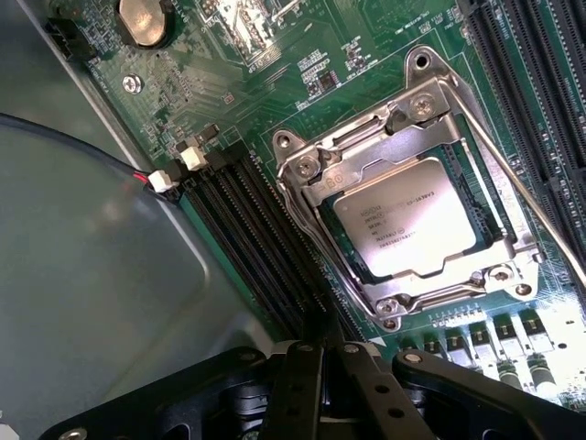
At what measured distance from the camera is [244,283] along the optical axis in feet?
0.581

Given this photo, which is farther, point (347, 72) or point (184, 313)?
point (184, 313)

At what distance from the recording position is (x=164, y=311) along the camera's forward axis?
0.147 m

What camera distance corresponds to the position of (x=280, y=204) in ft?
0.514

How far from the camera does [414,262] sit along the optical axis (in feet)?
0.463

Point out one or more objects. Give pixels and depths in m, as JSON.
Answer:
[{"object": "green motherboard", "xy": [256, 82], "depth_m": 0.137}, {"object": "cpu", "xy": [405, 229], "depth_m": 0.136}]

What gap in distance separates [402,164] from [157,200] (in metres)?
0.109

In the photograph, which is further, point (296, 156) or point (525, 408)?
point (296, 156)

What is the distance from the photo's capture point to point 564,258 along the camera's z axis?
0.413 ft

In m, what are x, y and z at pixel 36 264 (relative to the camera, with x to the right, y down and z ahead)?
(-0.082, 0.013, 0.113)

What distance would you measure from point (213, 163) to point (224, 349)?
3.47 inches

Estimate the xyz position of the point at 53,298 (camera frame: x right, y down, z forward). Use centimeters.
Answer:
(-7.6, 2.4, 11.4)

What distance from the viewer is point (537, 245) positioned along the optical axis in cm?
13.0

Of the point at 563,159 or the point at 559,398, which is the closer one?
the point at 563,159

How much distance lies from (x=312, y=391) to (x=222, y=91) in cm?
11.3

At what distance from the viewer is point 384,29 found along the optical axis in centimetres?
11.7

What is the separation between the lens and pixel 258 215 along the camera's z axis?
15.8 centimetres

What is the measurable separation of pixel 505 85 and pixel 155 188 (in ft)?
0.433
